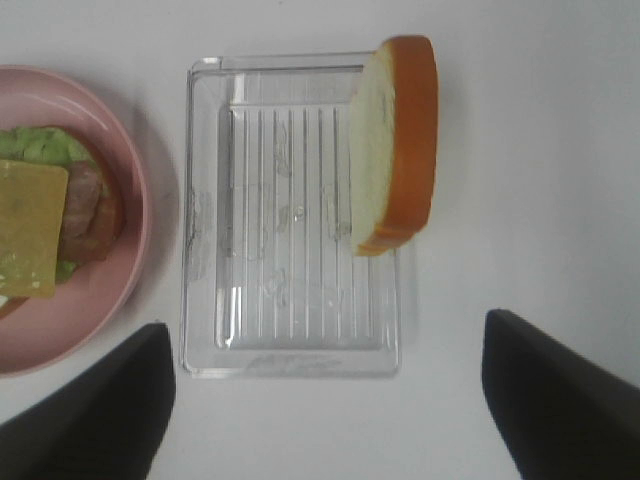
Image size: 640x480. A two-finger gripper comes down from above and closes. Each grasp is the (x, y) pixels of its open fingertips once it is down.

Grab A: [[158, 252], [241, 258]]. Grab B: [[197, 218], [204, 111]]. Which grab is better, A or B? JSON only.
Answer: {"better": "A", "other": "finger_hits_object"}

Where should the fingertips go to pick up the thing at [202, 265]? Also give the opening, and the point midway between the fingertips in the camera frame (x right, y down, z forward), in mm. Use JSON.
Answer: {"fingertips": [[183, 207], [223, 207]], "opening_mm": 27, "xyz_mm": [-77, -10, 330]}

